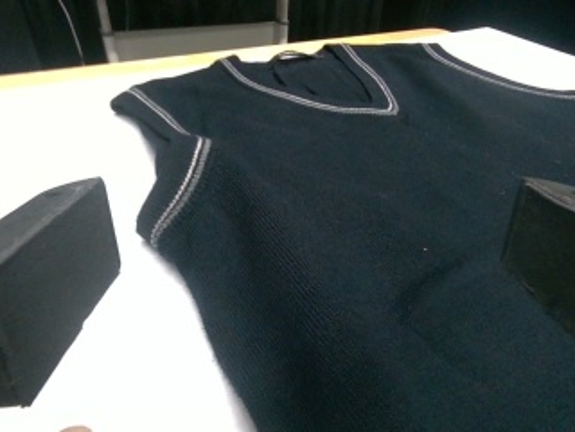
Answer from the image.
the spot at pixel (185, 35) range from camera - 1.627 m
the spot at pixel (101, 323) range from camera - 0.161 m
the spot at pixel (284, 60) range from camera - 0.423 m
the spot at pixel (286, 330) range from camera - 0.154 m
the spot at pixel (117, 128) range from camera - 0.288 m
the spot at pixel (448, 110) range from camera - 0.340 m
